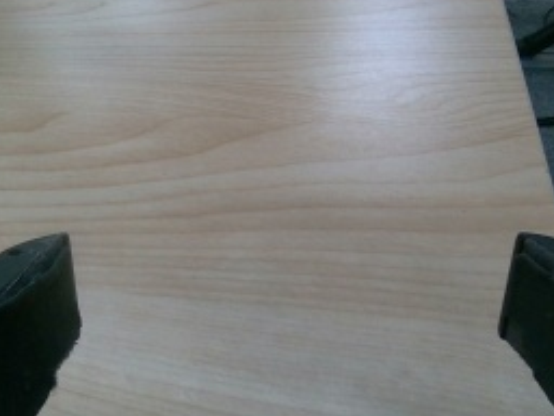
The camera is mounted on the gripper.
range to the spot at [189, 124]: 7.9 inches
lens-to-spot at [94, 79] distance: 8.8 inches
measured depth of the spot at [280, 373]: 5.2 inches
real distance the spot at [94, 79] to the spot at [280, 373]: 6.6 inches
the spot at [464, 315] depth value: 5.6 inches
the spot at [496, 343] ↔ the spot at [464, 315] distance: 0.4 inches
